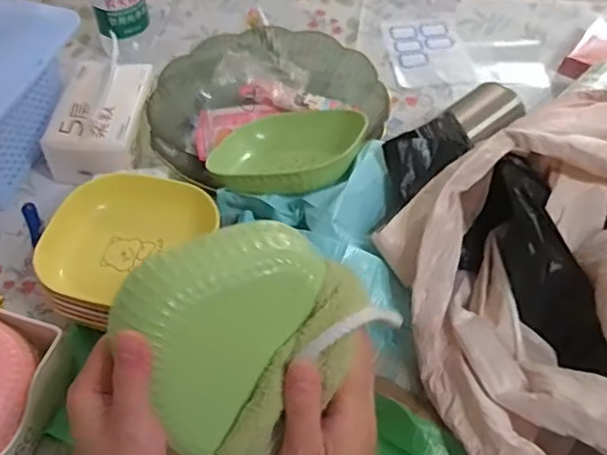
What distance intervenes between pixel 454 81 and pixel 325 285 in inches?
17.35

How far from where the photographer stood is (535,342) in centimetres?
43.6

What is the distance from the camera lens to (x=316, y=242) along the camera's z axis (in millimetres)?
479

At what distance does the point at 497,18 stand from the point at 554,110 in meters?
0.284

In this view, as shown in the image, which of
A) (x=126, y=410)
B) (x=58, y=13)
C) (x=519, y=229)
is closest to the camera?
(x=126, y=410)

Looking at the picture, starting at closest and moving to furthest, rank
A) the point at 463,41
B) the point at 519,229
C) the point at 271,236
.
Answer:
the point at 271,236 → the point at 519,229 → the point at 463,41

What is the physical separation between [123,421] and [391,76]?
0.534 meters

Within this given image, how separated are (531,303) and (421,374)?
0.097 meters

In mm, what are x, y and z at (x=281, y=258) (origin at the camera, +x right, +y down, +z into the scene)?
(-13, 18, 323)

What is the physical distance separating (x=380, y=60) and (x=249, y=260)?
1.559ft

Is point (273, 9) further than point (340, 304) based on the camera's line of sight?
Yes

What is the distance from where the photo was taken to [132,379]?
0.285 metres

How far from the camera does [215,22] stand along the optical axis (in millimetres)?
769

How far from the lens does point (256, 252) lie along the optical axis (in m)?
0.317

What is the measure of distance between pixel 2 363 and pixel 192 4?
567 mm

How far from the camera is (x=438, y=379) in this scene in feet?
1.422

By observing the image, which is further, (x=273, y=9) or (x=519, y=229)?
(x=273, y=9)

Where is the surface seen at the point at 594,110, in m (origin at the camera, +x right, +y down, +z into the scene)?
(0.249, -0.100, 0.541)

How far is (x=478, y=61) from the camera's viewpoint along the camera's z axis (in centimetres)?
72.1

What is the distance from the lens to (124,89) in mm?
576

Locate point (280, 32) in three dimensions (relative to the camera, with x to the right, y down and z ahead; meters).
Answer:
(-0.028, -0.220, 0.665)

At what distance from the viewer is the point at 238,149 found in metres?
0.573

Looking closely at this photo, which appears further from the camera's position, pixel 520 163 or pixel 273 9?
pixel 273 9
